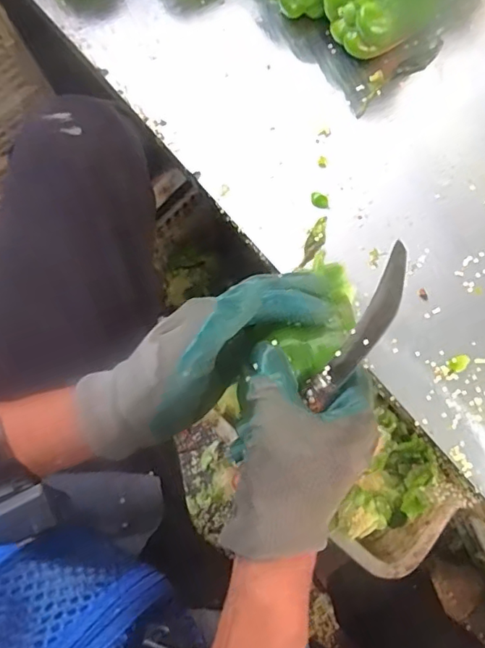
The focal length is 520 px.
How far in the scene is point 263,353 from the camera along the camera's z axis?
14.35 inches

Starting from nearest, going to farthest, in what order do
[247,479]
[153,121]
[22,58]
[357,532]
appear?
[247,479], [357,532], [153,121], [22,58]

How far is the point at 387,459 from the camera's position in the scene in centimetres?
55.6

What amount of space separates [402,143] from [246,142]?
6.72 inches

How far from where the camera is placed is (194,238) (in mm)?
792

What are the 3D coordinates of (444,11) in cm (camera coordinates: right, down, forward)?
(23.8, -36.4, 58.7)

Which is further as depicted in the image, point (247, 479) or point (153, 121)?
point (153, 121)

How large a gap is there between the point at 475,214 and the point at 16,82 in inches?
26.16

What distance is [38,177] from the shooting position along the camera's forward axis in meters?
0.474

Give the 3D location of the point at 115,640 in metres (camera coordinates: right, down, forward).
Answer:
(-0.075, 0.191, 0.321)

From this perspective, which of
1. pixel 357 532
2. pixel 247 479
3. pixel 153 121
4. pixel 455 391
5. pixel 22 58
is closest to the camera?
pixel 247 479

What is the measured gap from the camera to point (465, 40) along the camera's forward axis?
58.6cm

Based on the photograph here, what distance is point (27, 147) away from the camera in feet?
1.528

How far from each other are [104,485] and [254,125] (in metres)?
0.396

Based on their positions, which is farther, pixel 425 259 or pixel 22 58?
pixel 22 58

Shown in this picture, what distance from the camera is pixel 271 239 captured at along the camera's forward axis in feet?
1.759

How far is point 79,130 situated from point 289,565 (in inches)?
15.20

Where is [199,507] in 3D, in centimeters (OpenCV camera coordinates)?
(-6.4, 28.8, 82.1)

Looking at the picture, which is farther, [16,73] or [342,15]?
[16,73]

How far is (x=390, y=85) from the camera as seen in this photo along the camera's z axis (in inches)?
22.83

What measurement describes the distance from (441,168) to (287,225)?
0.593 ft

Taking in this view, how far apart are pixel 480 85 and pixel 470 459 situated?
0.414m

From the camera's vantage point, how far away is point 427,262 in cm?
50.9
